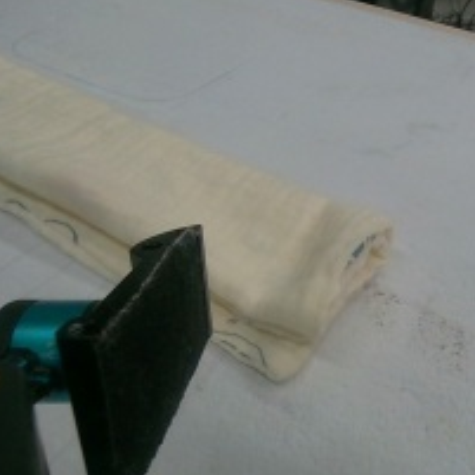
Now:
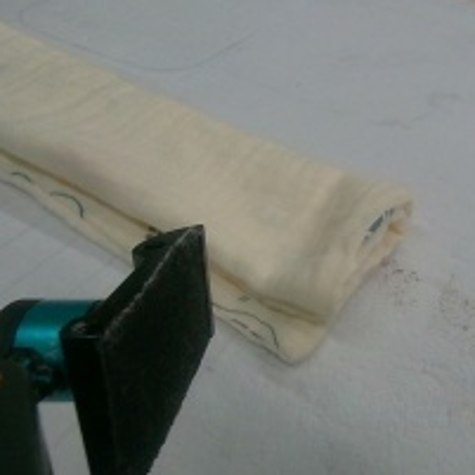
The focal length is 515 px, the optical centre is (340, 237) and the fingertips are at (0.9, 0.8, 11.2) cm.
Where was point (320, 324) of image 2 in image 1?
[305, 345]
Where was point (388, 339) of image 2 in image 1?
[370, 358]
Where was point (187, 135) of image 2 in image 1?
[179, 164]
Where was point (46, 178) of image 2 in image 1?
[41, 205]
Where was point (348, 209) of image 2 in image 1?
[332, 235]
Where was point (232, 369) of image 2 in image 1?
[221, 388]
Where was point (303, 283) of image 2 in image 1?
[290, 305]
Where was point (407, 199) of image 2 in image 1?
[388, 225]
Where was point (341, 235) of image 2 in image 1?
[326, 260]
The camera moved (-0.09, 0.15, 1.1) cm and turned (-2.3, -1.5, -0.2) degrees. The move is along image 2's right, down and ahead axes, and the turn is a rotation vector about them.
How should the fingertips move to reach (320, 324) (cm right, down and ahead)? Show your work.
Same point in image 1: (305, 345)
Lens distortion: small
Corrected for the turn = (305, 345) rotated by (2.3, 1.5, 0.2) degrees = (318, 323)
Shift in x = 318 - 320 = -2 px, too small to triangulate
Depth by eye ≈ 17.2 cm
Right of the camera = (x - centre x) · depth / focal length = (320 - 340) · 17.2 / 515 = -0.7 cm
Down from the camera = (y - centre y) · depth / focal length = (324 - 237) · 17.2 / 515 = 2.9 cm
From the fingertips = (right, down, depth) - fingertips = (-0.7, 2.9, 17.2) - (0.9, 0.8, 11.2) = (-1.6, 2.1, 6.0) cm
Between the fingers? no
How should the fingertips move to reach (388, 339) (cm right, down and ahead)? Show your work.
Same point in image 1: (370, 358)
Lens distortion: small
Corrected for the turn = (370, 358) rotated by (2.3, 1.5, 0.2) degrees = (383, 337)
Shift in x = 383 - 388 = -5 px, too small to triangulate
Depth by eye ≈ 17.9 cm
Right of the camera = (x - centre x) · depth / focal length = (388 - 340) · 17.9 / 515 = 1.7 cm
Down from the camera = (y - centre y) · depth / focal length = (339 - 237) · 17.9 / 515 = 3.5 cm
From the fingertips = (right, down, depth) - fingertips = (1.7, 3.5, 17.9) - (0.9, 0.8, 11.2) = (0.8, 2.7, 6.7) cm
Between the fingers? no
